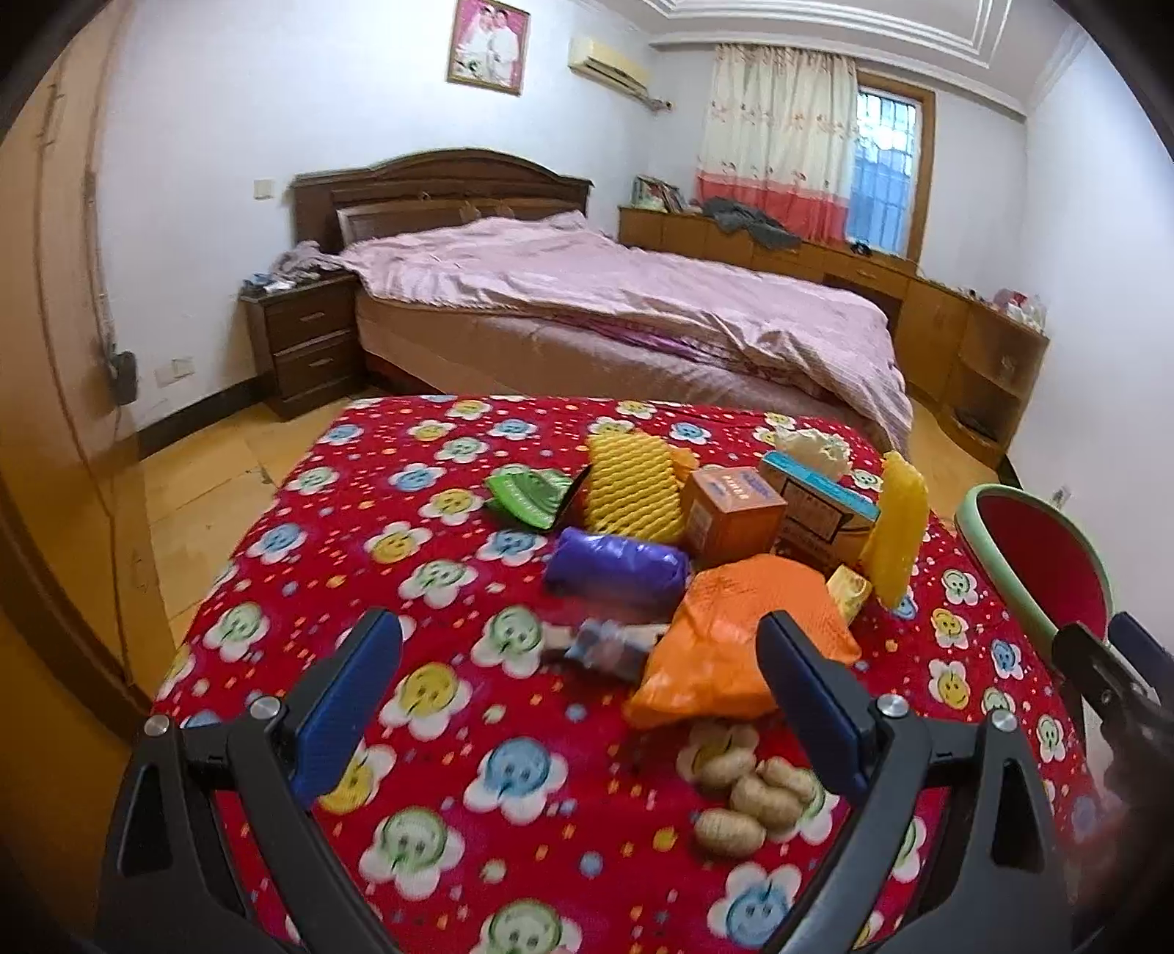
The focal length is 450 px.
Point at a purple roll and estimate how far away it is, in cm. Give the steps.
Position in the image: (609, 568)
Endpoints: (551, 557), (687, 582)
Size in pixels = sqrt((687 - 551)^2 + (582 - 557)^2) = 138 px
Physical size ≈ 7.3 cm
Depth = focal length * physical size / size in pixels = 450 * 7.3 / 138 = 23.8 cm
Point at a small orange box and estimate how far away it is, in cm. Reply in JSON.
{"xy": [731, 508], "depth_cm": 24.0}
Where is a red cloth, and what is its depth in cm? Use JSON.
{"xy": [560, 836], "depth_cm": 13.4}
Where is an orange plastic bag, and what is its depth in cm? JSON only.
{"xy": [703, 671], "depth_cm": 16.9}
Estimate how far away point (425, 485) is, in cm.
31.6
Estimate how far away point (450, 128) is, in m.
1.76
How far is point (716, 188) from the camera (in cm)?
290.8
